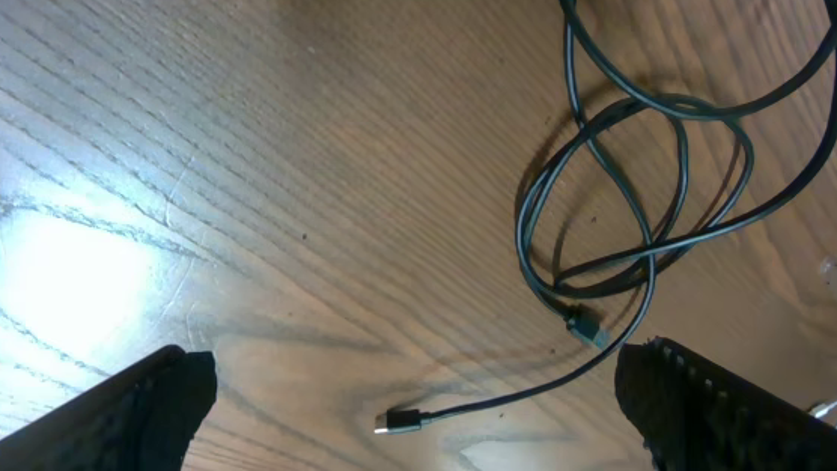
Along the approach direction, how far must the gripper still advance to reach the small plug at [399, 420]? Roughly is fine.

~13 centimeters

